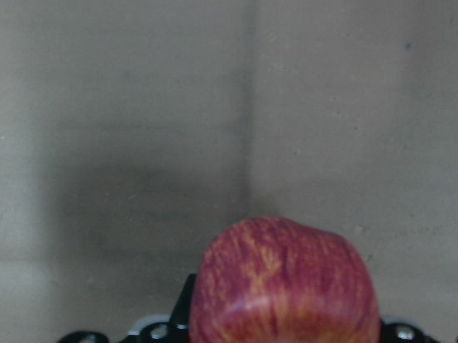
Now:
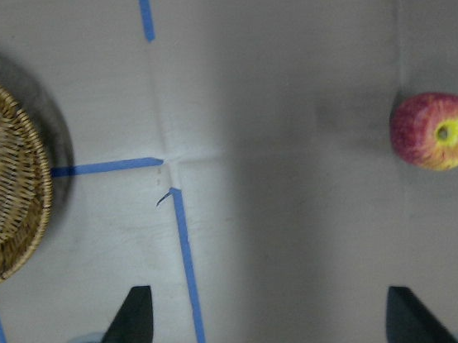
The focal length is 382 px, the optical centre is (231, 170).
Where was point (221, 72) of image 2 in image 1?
out of view
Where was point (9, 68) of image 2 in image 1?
out of view
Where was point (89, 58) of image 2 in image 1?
out of view
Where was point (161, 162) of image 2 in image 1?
out of view
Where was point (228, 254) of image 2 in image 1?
out of view
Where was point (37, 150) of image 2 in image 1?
out of view
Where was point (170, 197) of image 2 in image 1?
out of view
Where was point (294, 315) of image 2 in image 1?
out of view
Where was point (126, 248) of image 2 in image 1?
out of view
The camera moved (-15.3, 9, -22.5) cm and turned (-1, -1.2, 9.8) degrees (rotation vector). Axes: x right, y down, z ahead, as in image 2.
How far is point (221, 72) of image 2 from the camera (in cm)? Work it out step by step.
In image 1: out of view, so can't triangulate
Depth ≈ 37.5 cm
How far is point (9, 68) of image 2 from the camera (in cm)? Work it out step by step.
In image 1: out of view, so can't triangulate
Depth ≈ 37.8 cm
